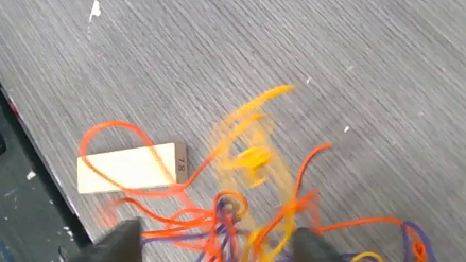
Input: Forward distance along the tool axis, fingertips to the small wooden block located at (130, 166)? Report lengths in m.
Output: 0.104
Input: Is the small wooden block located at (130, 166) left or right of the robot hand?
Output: left
